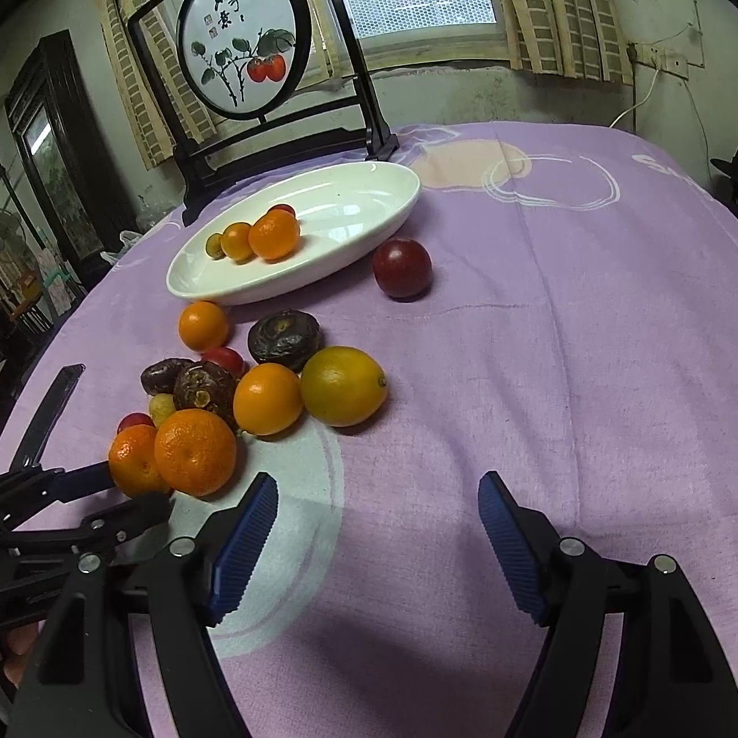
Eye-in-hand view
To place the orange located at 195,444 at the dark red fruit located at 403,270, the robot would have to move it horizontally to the right in the image.
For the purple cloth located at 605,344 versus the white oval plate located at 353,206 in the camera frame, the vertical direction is down.
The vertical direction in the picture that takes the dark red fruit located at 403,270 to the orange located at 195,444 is down.
